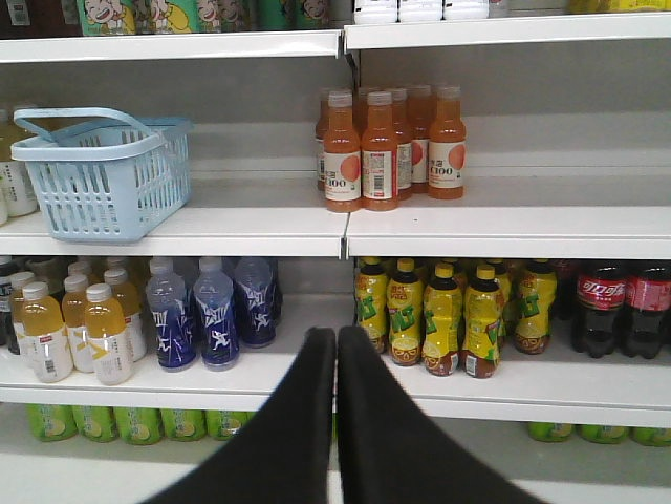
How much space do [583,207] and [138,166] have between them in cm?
72.2

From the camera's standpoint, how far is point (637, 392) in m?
0.89

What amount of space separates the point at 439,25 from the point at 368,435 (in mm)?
679

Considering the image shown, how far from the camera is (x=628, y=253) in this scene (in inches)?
29.79

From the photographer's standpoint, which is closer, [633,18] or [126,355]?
[633,18]

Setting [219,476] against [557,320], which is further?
[557,320]

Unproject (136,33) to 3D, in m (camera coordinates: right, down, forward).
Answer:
(-0.291, -0.304, 0.780)

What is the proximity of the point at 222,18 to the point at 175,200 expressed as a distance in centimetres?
31.7

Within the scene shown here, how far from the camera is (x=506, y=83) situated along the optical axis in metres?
1.03

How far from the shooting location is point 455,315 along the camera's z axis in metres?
0.91

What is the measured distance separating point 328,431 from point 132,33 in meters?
0.82

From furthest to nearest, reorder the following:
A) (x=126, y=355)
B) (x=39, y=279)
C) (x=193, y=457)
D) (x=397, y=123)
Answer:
1. (x=193, y=457)
2. (x=39, y=279)
3. (x=126, y=355)
4. (x=397, y=123)

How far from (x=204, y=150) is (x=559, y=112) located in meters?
0.74

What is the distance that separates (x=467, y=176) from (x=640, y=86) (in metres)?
0.36

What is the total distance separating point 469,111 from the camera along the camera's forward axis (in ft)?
3.49

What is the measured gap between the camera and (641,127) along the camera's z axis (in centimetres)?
102.4

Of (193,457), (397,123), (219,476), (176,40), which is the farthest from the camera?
(193,457)

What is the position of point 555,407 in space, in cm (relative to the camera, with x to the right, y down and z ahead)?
(37.0, 28.4, 86.6)

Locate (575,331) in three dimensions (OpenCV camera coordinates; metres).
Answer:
(0.465, 0.181, 0.999)

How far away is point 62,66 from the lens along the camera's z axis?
1106mm

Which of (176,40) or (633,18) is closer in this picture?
(633,18)

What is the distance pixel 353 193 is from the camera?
2.947 ft

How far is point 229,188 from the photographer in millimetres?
1067
